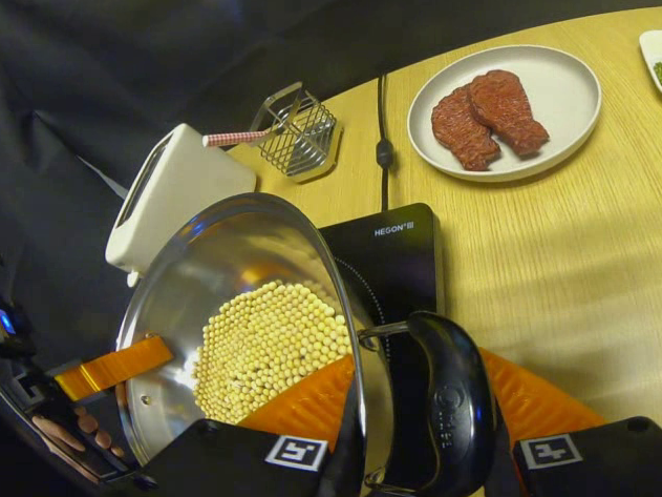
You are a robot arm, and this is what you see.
The depth gap between point (603, 213) and the farther point (353, 100) is 12 inches.
Of the square coded marker at pixel (296, 451) and the induction cooktop at pixel (403, 267), the one with the larger depth is the induction cooktop.
The actual distance between the induction cooktop at pixel (403, 267) and point (253, 212) is close to 4 inches.
